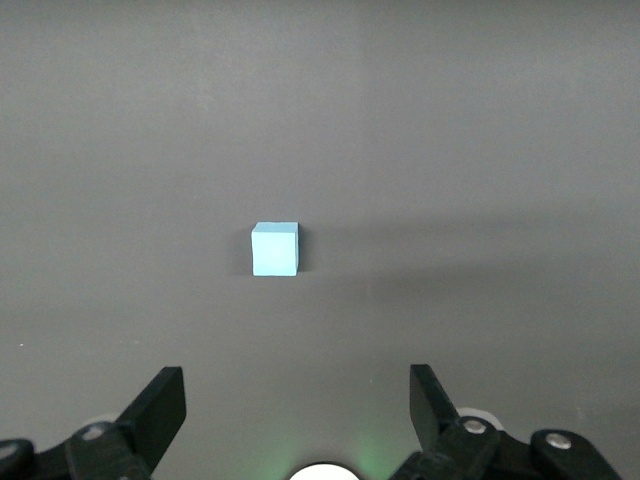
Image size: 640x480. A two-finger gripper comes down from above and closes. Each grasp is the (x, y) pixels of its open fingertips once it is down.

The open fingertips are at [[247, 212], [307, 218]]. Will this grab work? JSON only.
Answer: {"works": false, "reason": "slips"}

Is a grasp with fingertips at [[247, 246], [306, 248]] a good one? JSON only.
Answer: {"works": true}

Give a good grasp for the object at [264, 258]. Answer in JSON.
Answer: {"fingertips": [[249, 247], [305, 247]]}

